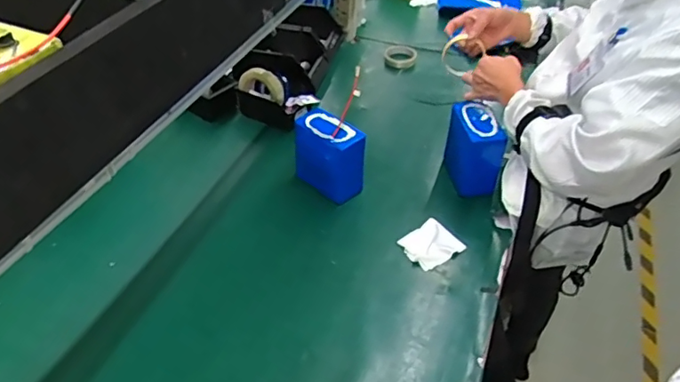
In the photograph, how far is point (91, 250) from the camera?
0.994 meters

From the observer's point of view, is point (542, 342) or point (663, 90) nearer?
point (663, 90)

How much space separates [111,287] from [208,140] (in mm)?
497

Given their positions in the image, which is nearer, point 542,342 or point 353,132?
point 353,132

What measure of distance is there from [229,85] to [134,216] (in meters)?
0.474

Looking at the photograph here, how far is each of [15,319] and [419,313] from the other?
0.700 metres

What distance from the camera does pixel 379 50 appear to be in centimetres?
173.6

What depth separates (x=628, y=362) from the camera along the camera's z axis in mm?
2134

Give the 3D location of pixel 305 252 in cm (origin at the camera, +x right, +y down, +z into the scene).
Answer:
(-7.0, 12.4, 105.3)

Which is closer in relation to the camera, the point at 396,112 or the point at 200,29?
the point at 200,29

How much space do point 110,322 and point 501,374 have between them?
1.225 metres

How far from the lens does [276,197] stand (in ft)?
3.873

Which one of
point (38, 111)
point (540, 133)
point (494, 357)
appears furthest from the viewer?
point (494, 357)

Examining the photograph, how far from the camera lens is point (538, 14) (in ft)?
3.813

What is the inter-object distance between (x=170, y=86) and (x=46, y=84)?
175mm

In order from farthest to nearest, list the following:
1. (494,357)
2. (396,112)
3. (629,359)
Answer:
(629,359), (494,357), (396,112)

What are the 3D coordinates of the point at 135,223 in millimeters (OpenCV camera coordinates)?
(-435, 69, 1097)

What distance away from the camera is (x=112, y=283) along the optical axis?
39.14 inches

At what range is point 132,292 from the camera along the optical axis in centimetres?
102.8

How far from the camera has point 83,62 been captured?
44.3 cm

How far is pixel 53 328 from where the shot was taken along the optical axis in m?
0.906

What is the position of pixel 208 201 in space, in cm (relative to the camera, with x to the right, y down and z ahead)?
(-31.2, 2.4, 123.3)

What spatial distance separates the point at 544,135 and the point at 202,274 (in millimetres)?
665
